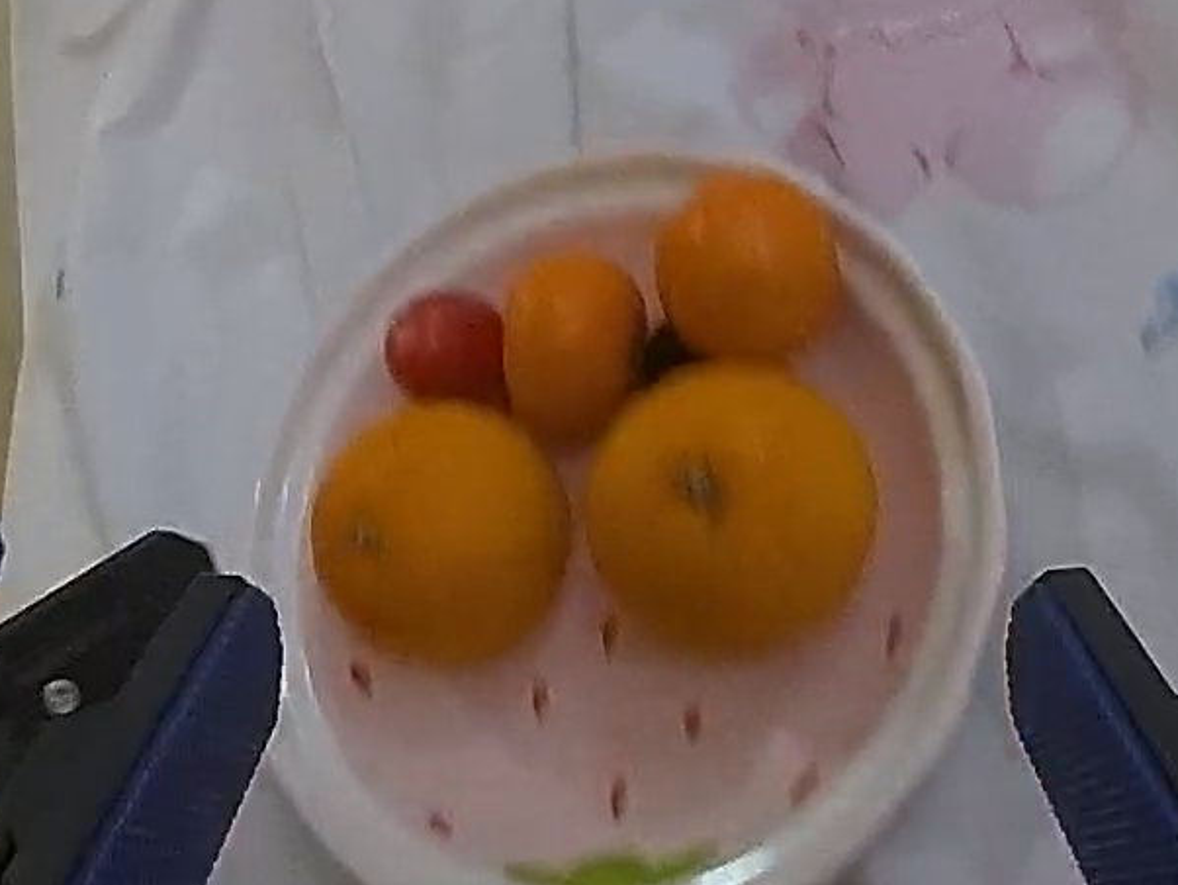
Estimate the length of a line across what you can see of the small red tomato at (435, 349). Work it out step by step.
True size ≈ 3.1 cm
Edge pixels: (384, 349), (503, 349)
Apparent size = 503 - 384 = 119 px
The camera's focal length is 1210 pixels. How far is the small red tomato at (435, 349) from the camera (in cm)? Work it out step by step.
Depth = focal length * true size / apparent size = 1210 * 3.1 / 119 = 31.5 cm
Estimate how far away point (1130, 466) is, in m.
0.235
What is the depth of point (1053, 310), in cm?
25.8
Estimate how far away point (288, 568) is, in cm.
31.0
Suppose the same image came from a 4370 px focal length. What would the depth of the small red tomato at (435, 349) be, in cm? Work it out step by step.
Depth = focal length * true size / apparent size = 4370 * 3.1 / 119 = 113.8 cm
